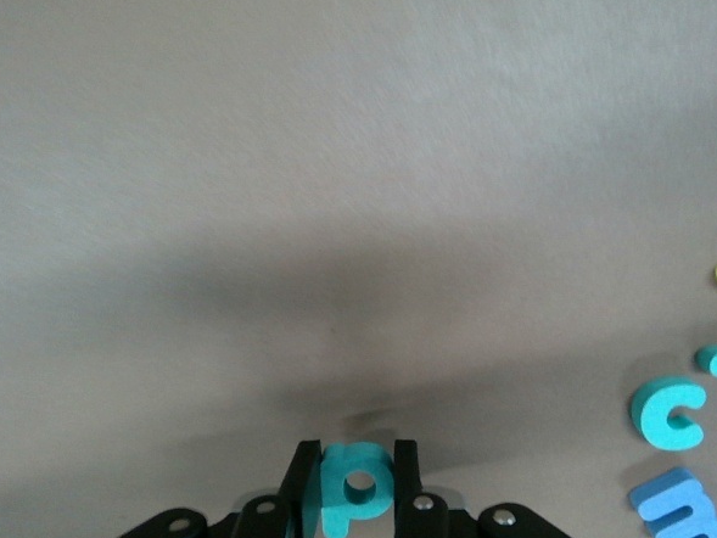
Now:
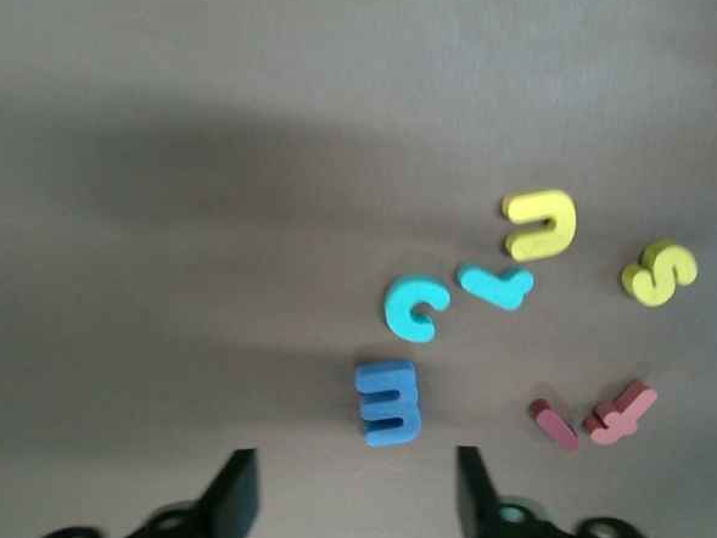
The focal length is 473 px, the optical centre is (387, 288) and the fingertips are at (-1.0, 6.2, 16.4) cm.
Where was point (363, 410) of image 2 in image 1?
out of view
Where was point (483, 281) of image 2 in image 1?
out of view
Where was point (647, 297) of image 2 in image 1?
out of view
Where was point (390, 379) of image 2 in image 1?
[674, 496]
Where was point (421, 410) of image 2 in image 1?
out of view
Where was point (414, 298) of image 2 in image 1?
[667, 406]
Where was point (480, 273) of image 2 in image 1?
out of view
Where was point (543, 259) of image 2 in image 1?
out of view
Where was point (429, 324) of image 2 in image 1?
[693, 426]
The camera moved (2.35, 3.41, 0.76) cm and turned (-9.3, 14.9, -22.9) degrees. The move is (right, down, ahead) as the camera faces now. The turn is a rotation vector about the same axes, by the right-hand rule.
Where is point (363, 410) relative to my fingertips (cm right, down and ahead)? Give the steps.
Same point in image 1: out of view, so can't triangulate
Depth ≈ 19.1 cm
Right of the camera = (x − centre x) × depth / focal length = (363 − 387) × 19.1 / 473 = -1.0 cm
Down from the camera = (y − centre y) × depth / focal length = (410 − 288) × 19.1 / 473 = 4.9 cm
From the fingertips = (right, down, depth) − fingertips = (-1.0, 4.9, 19.1) − (-1.0, 6.2, 16.4) = (0.0, -1.3, 2.7) cm
Between the fingers? no
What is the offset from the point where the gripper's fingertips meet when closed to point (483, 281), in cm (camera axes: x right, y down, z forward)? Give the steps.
Same point in image 1: out of view, so can't triangulate
Depth ≈ 17.4 cm
Right of the camera = (x − centre x) × depth / focal length = (483 − 387) × 17.4 / 473 = 3.5 cm
Down from the camera = (y − centre y) × depth / focal length = (281 − 288) × 17.4 / 473 = -0.3 cm
From the fingertips = (right, down, depth) − fingertips = (3.5, -0.3, 17.4) − (-1.0, 6.2, 16.4) = (4.5, -6.5, 1.0) cm
Between the fingers? no
